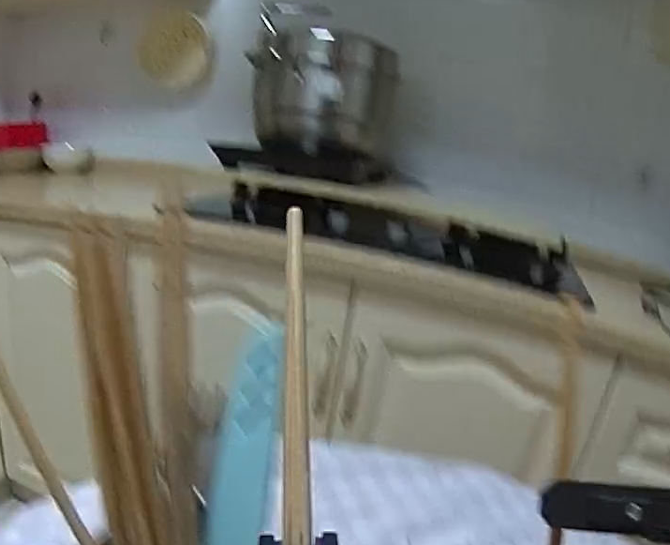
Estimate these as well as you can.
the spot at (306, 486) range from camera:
0.12 meters
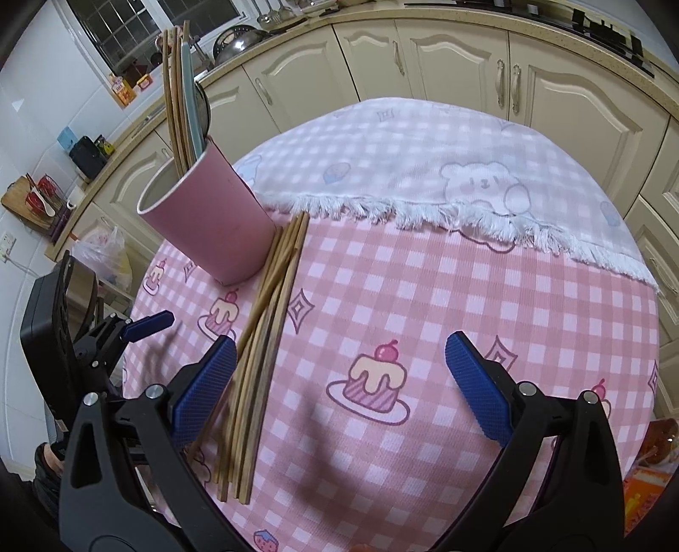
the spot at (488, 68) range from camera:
0.45 meters
